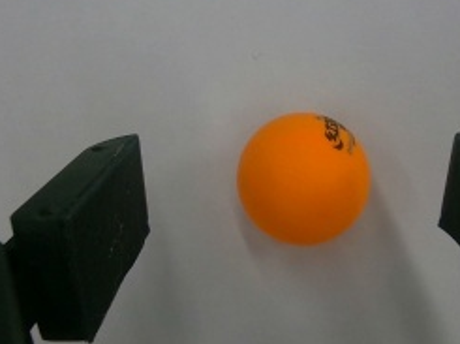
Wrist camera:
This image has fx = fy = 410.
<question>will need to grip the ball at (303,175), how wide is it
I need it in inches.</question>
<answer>about 1.5in</answer>
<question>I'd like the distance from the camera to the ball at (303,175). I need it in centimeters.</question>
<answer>about 10.9cm</answer>
